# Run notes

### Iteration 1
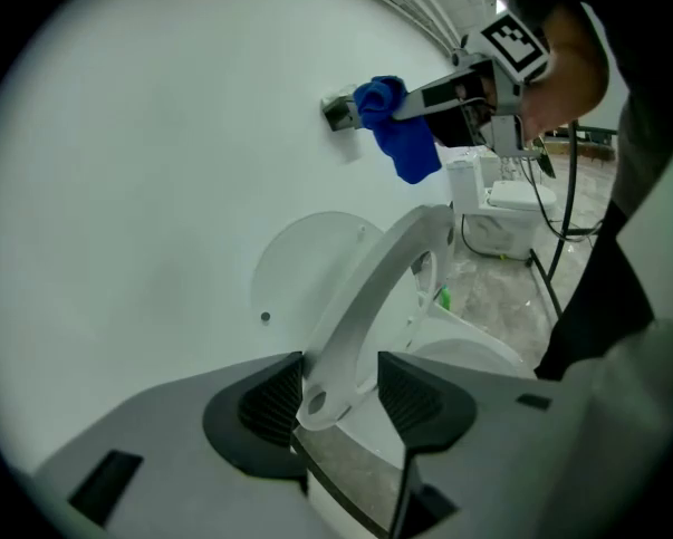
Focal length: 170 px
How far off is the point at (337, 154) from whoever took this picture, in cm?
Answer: 58.1cm
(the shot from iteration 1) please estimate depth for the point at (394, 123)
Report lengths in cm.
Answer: 14.5cm

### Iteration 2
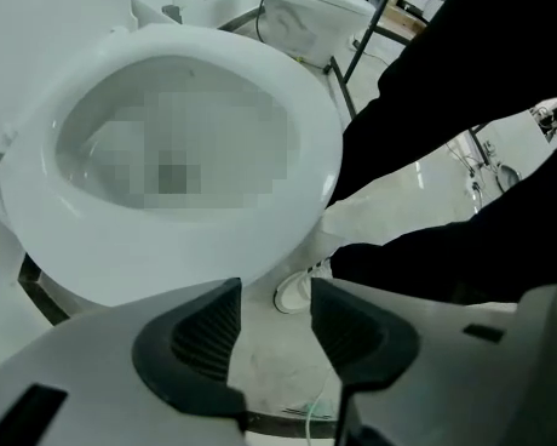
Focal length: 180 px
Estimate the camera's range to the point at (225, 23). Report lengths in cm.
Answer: 70.5cm
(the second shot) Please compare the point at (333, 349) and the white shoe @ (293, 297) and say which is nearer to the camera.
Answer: the point at (333, 349)
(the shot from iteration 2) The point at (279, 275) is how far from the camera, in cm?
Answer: 58.3cm
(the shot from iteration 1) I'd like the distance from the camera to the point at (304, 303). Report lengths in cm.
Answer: 29.8cm
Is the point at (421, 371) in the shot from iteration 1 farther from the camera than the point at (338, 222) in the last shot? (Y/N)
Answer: N
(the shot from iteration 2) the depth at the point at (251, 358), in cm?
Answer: 52.9cm
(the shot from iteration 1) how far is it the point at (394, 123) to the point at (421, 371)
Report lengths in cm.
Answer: 22.3cm
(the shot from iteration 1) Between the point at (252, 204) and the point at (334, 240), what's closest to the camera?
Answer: the point at (334, 240)
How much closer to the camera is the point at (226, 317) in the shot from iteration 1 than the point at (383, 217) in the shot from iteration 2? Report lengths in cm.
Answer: 25.9cm
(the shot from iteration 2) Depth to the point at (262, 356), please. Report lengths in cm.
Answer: 53.6cm
